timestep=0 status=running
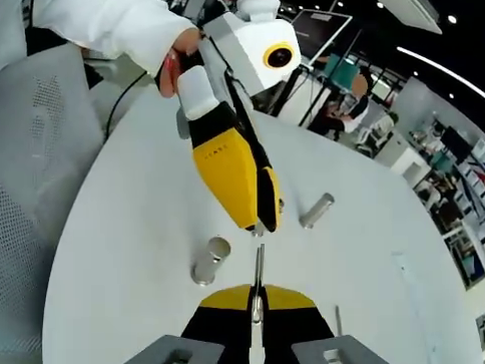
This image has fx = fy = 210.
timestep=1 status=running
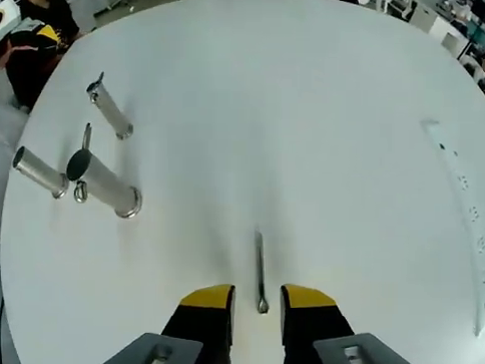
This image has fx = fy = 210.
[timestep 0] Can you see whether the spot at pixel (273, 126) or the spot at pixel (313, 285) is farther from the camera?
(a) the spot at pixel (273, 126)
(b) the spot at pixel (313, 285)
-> a
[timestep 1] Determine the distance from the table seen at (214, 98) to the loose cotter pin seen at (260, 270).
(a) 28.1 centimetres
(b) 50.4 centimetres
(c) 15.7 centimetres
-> c
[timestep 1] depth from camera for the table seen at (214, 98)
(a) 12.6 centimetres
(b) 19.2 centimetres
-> b
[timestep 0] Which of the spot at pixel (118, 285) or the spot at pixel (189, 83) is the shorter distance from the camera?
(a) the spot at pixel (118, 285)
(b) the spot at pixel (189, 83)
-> b
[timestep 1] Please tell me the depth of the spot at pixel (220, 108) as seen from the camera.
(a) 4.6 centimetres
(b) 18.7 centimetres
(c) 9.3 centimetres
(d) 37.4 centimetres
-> b
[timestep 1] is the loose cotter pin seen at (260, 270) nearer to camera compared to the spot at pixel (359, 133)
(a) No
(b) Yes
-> b
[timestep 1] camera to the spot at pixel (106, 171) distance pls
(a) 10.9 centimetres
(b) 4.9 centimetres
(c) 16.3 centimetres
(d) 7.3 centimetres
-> a
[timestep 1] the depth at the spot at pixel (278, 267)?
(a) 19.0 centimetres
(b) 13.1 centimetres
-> b
